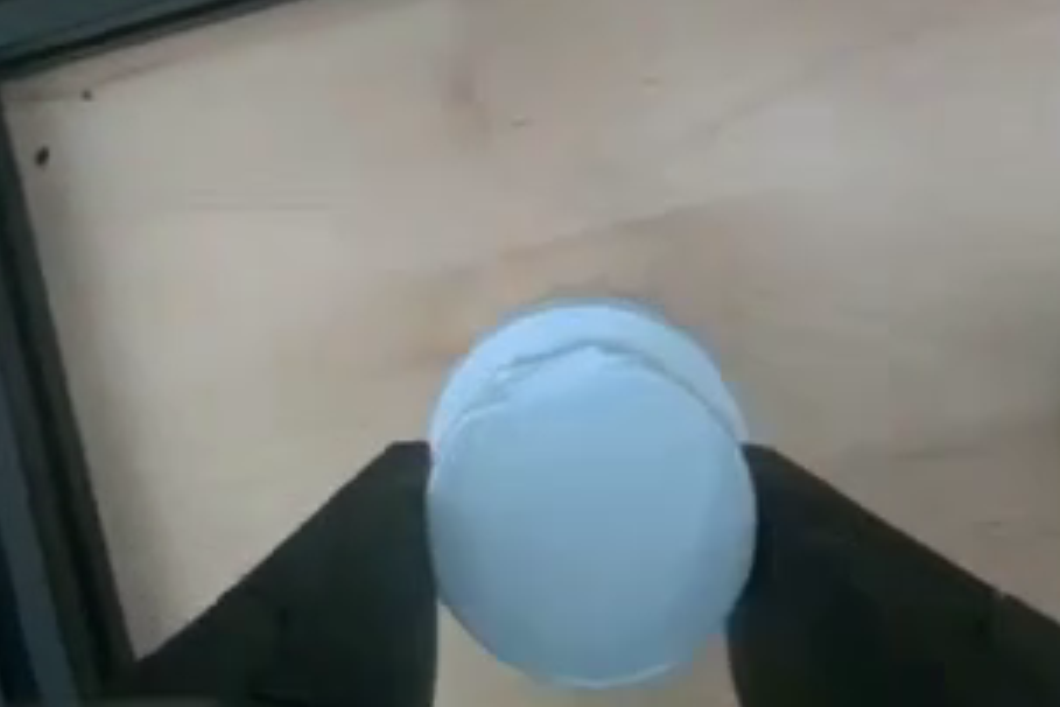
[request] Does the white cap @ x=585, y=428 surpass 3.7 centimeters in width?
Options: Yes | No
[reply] No
